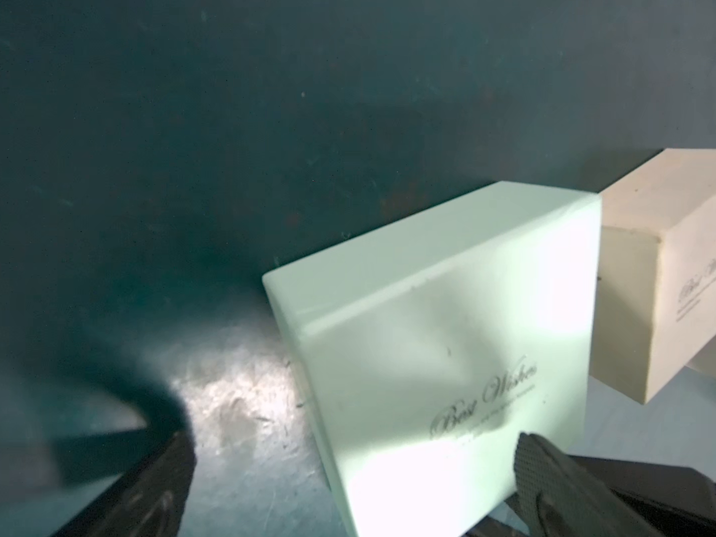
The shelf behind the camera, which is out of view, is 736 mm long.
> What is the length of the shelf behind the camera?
The shelf behind the camera is 736 mm long.
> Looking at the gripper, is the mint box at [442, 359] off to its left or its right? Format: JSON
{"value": "right"}
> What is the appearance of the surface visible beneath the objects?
The surface is dark, smooth and somewhat glossy, with a bright reflection on it.
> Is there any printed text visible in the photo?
Yes, there is.
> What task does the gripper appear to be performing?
The gripper appears to be reaching for or handling a small gift-style box.
